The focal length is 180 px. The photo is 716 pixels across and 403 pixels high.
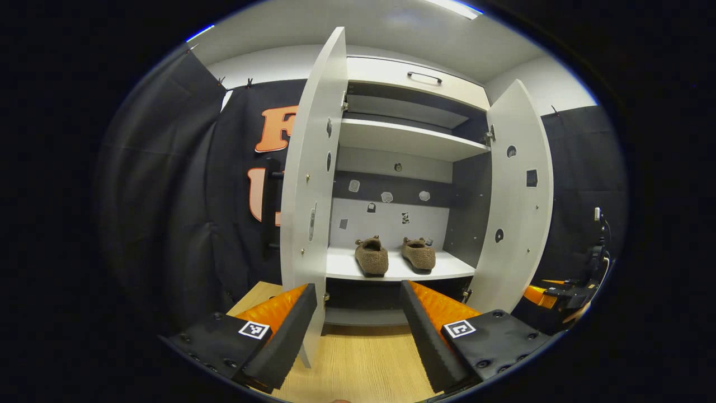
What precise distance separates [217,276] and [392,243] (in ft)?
3.548

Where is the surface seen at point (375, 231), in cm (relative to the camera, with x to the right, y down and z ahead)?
(7.9, 12.8, 74.4)

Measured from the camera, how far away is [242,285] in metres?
0.895

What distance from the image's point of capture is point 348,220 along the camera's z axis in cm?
73.5

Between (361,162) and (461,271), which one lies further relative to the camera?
(361,162)

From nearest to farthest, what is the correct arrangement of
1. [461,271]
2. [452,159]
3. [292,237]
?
[292,237]
[461,271]
[452,159]

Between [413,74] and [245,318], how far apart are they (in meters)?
0.712

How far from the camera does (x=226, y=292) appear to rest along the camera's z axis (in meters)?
0.821

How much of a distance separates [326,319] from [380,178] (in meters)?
0.652

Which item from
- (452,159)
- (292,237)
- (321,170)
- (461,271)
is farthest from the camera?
(452,159)

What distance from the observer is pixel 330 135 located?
0.311 metres

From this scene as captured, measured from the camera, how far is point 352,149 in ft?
2.390

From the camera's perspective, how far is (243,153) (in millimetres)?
856

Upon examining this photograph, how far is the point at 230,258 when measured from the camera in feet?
2.842

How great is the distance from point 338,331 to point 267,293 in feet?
1.467

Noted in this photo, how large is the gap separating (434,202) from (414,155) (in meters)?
0.256

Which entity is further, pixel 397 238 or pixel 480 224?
pixel 397 238

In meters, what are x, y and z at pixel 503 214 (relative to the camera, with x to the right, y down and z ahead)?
(0.426, 0.031, 0.392)

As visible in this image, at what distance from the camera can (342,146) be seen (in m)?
0.726

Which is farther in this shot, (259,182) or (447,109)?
(259,182)

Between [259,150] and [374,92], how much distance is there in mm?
714

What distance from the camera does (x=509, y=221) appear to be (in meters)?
0.361

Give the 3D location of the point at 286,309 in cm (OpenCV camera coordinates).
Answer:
(-4.9, 8.2, 9.7)
